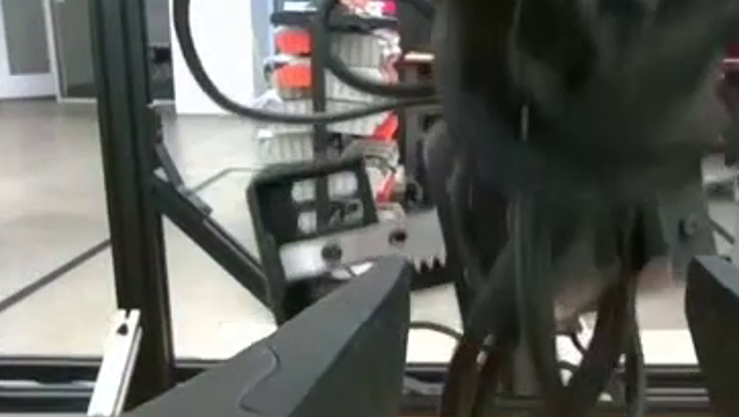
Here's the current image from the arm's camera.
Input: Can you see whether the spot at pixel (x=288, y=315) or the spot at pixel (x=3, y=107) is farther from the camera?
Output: the spot at pixel (x=3, y=107)
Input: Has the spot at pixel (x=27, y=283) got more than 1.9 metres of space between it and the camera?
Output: yes
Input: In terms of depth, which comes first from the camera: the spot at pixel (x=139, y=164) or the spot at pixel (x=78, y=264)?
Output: the spot at pixel (x=139, y=164)
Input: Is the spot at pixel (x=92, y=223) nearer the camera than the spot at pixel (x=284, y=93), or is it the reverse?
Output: the spot at pixel (x=284, y=93)
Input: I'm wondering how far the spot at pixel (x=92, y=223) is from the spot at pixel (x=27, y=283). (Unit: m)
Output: 0.85 metres
